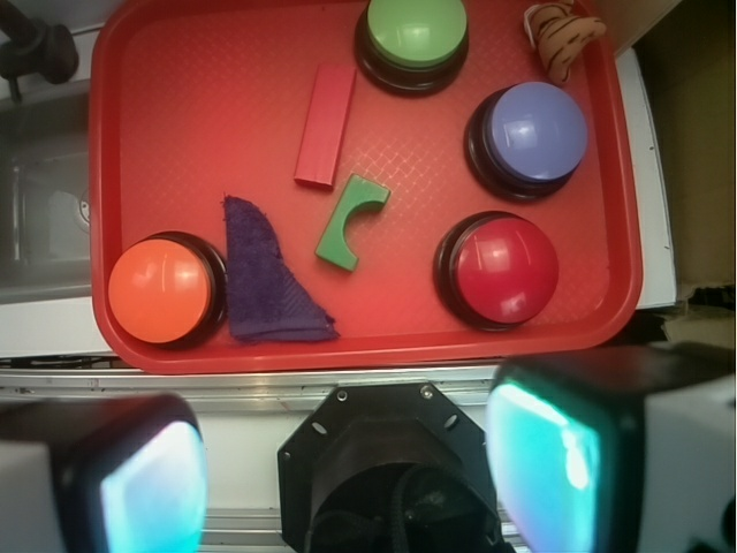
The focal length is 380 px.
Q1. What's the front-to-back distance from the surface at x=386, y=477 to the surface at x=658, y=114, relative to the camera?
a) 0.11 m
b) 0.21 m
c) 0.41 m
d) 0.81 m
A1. a

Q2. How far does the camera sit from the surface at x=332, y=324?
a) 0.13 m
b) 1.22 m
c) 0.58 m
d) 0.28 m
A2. d

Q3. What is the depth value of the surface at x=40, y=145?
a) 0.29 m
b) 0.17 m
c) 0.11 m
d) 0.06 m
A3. a

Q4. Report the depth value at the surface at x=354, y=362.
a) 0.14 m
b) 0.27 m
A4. b

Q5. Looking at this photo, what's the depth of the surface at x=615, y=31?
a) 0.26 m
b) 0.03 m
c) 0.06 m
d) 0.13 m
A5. a

